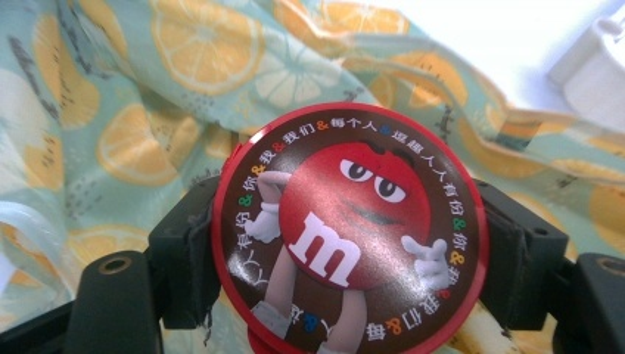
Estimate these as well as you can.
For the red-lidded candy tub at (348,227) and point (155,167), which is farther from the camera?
Point (155,167) is deeper.
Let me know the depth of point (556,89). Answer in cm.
Estimated at 20.1 centimetres.
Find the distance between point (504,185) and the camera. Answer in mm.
Maybe 147 millimetres.
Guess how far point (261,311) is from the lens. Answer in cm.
Estimated at 6.8 centimetres.
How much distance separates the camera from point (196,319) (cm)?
Roughly 6.9 centimetres.
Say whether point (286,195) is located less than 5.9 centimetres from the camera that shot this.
no
